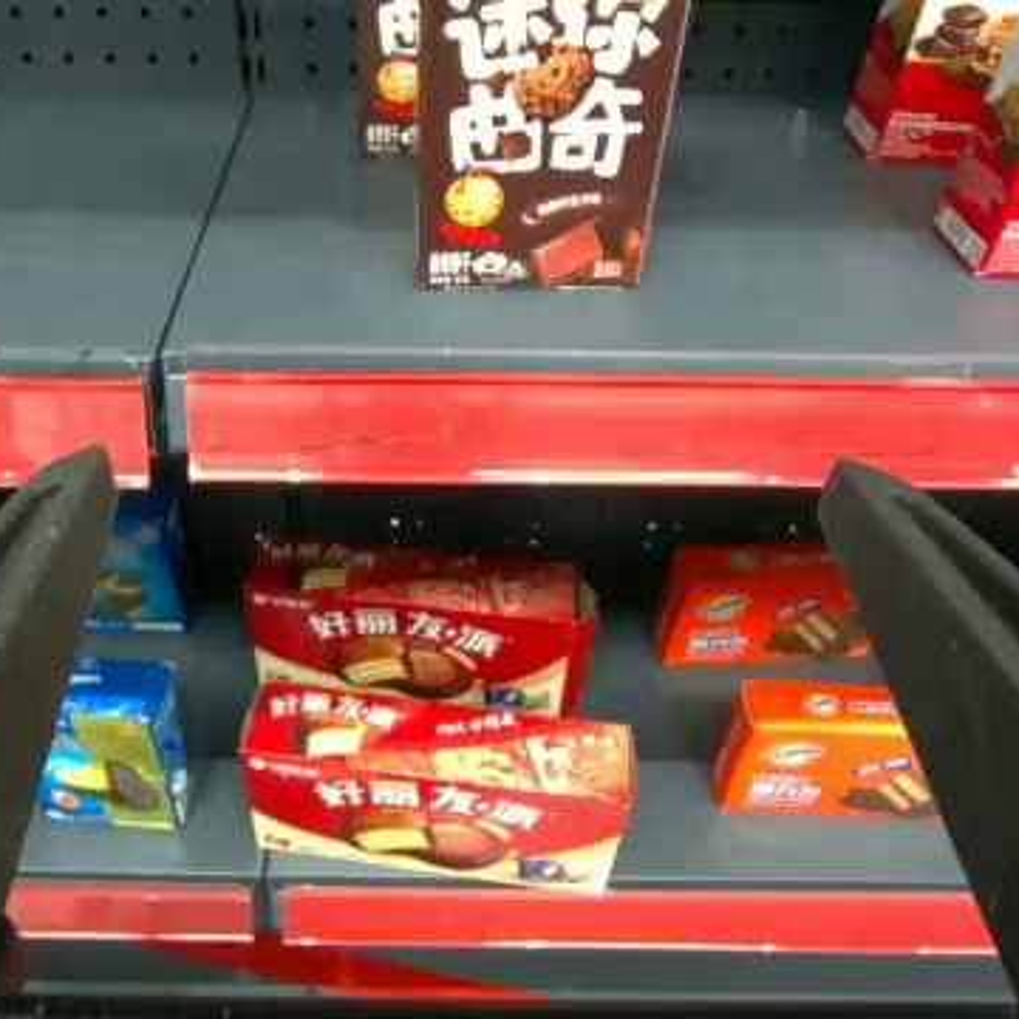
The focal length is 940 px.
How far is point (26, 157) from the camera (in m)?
0.49
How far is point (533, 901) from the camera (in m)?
0.61
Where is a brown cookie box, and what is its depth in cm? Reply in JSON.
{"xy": [533, 142], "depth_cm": 37.1}
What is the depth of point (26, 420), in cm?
36.3
